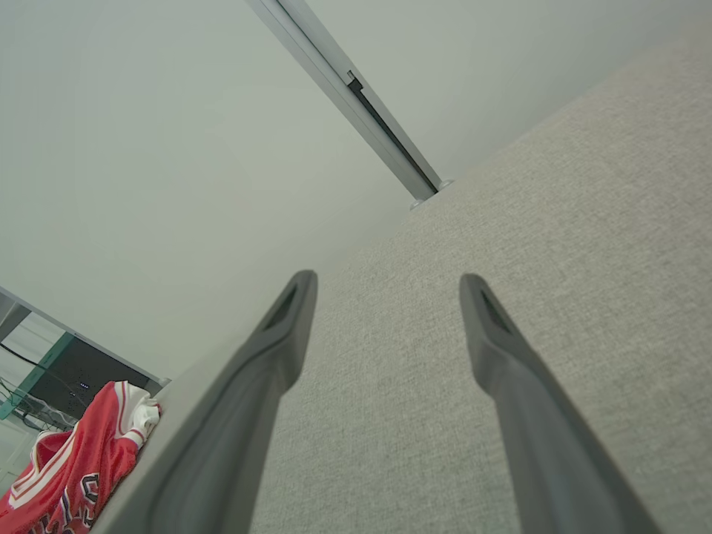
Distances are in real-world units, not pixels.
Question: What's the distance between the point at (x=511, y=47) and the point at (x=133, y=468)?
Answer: 78.3 centimeters

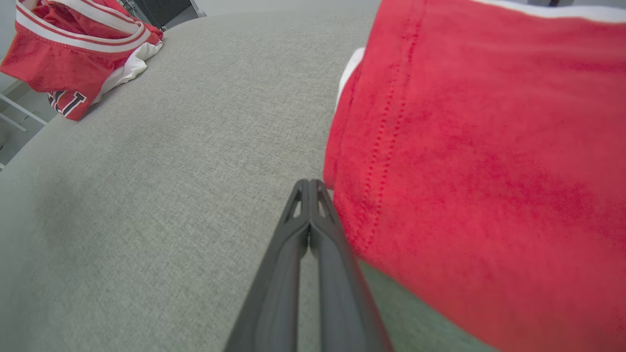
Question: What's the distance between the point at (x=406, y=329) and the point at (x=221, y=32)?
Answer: 39.1 centimeters

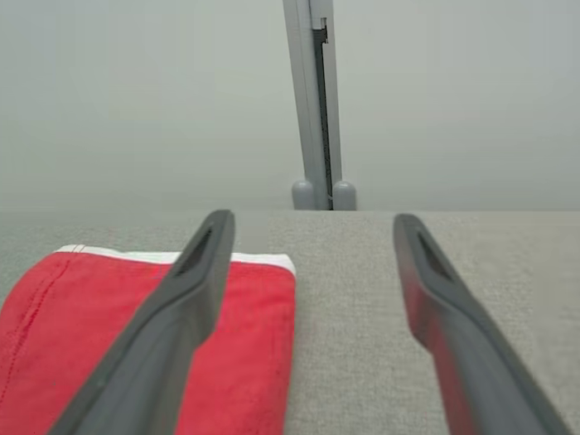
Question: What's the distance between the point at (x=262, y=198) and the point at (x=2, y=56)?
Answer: 49.0 centimeters

